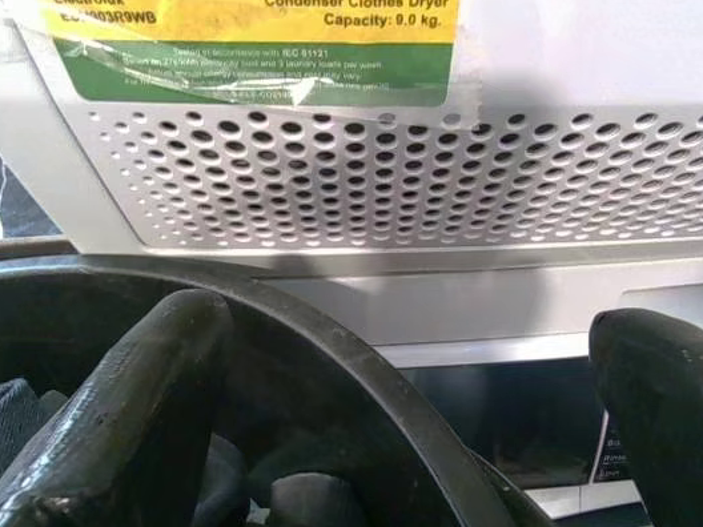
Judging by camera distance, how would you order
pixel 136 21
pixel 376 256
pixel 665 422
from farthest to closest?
pixel 376 256 > pixel 136 21 > pixel 665 422

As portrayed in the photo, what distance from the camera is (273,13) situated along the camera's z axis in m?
0.122

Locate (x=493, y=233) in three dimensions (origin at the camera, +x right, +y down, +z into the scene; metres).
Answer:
(0.059, -0.012, 0.225)

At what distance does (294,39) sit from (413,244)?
0.120m

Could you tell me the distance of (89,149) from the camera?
172 millimetres

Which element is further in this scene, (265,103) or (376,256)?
(376,256)

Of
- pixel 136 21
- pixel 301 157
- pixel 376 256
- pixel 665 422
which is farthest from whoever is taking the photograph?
pixel 376 256

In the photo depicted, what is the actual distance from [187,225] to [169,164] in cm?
3.7

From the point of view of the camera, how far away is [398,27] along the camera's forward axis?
0.421 feet

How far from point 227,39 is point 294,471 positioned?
15.9 cm

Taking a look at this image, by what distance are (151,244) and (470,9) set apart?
5.96 inches

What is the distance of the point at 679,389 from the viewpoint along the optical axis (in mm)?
73

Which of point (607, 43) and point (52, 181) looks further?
point (52, 181)

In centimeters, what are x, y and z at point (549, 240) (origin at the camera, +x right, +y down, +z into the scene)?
(8.4, -1.0, 22.9)

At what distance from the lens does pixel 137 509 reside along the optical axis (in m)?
0.061

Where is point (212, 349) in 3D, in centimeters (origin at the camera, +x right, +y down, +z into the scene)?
(-2.2, 1.4, 8.6)

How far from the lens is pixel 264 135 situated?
16.6 centimetres

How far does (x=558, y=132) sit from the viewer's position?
16.5 centimetres

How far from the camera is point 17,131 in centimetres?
16.5

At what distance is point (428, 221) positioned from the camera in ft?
0.703

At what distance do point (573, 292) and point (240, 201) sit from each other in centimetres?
16.6

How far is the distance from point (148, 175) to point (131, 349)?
4.96 inches
